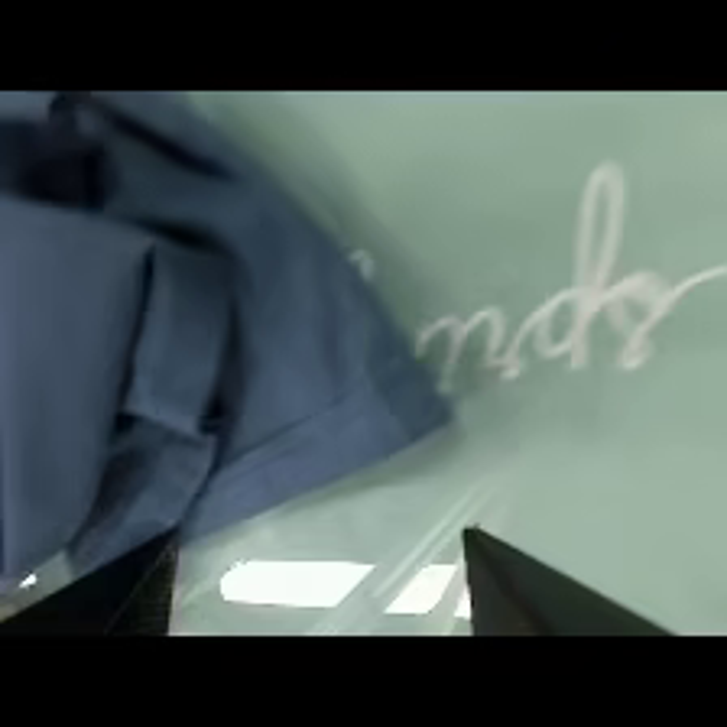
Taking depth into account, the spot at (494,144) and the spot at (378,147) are 31 mm apart.
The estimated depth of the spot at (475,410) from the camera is 206 mm.
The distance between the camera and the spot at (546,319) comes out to 187 mm.
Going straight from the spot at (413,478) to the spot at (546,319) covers 65 mm.
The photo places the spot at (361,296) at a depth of 205 mm.
